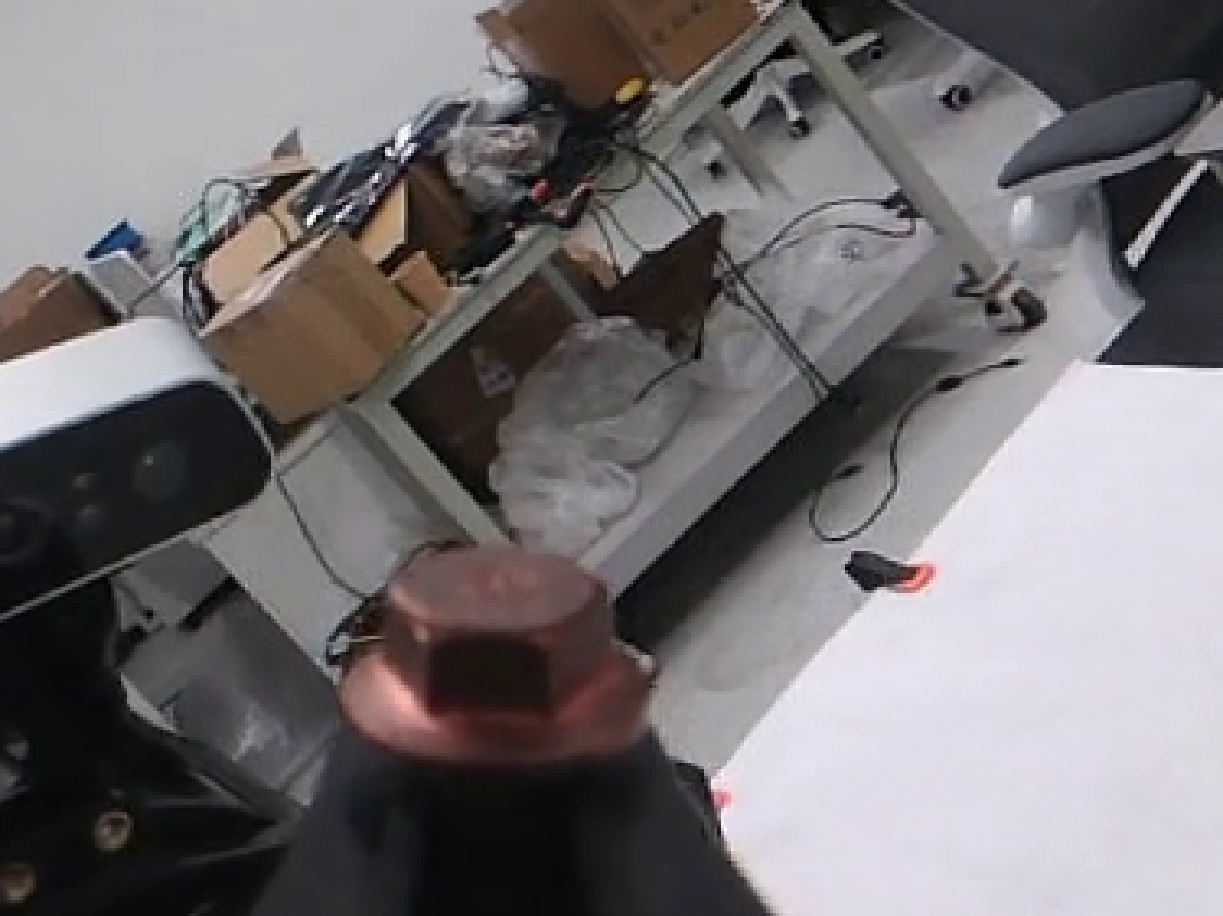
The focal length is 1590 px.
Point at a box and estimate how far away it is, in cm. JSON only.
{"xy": [311, 334], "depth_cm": 238.6}
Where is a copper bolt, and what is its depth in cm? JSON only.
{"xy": [500, 666], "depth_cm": 9.9}
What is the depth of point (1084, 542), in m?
0.749
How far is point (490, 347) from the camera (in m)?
2.895
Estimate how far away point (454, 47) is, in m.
3.983
